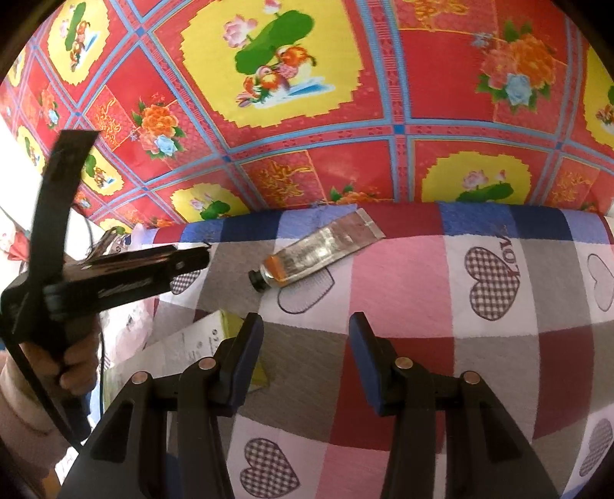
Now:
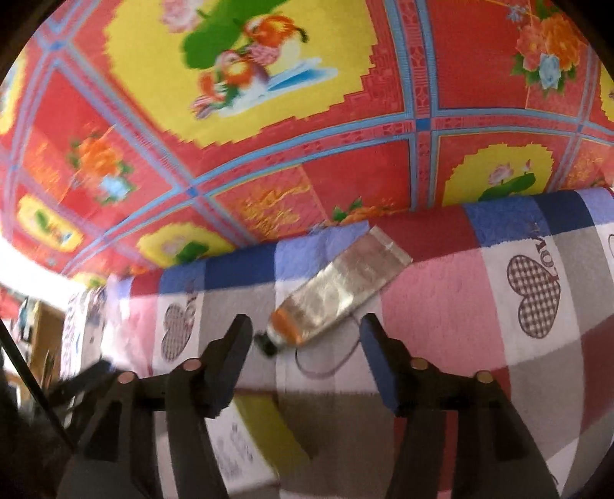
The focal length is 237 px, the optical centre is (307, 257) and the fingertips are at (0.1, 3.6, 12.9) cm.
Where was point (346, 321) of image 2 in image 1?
[321, 271]
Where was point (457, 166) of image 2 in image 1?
[431, 166]
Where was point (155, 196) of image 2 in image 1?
[197, 158]
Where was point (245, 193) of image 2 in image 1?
[265, 166]
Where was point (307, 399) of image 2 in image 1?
[278, 330]
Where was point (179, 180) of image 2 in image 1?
[218, 149]
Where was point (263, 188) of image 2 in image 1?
[278, 164]
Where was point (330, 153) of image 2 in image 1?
[328, 144]
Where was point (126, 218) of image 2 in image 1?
[168, 172]
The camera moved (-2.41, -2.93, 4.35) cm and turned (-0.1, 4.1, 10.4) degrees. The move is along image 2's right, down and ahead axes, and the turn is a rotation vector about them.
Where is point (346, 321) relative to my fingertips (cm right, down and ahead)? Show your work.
Match in image 1: (321, 271)
Lens distortion: small
Without the rotation = (321, 271) rotated by (0.1, -4.1, -10.4) degrees = (306, 269)
Shift in y = 269 - 321 = -52 px
Pixels from centre = 269 - 257 = 12 px
Depth = (focal length × move down - pixels from centre × move ahead) / shift = (237 × (-2.93) - 12 × 4.35) / (-52) = (-694.41 - 52.2) / (-52) = -746.61 / (-52) = 14.4 cm
Right of the camera = (x - centre x) × depth / focal length = (346 - 307) × 14.4 / 237 = 2.4 cm
Down from the camera = (y - centre y) × depth / focal length = (321 - 257) × 14.4 / 237 = 3.9 cm
Offset = (right, down, depth) - fingertips = (2.4, 3.9, 14.4) - (0.1, 3.6, 12.9) = (2.3, 0.3, 1.5) cm
Is that point where the fingertips would close? maybe
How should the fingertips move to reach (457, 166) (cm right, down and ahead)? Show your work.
Match in image 1: (431, 166)
Lens distortion: too large to triangulate
Depth ≈ 12.2 cm
Right of the camera ≈ 9.7 cm
Down from the camera ≈ -5.9 cm
Offset = (right, down, depth) - fingertips = (9.7, -5.9, 12.2) - (0.1, 3.6, 12.9) = (9.6, -9.5, -0.7) cm
Is that point where the fingertips would close? no
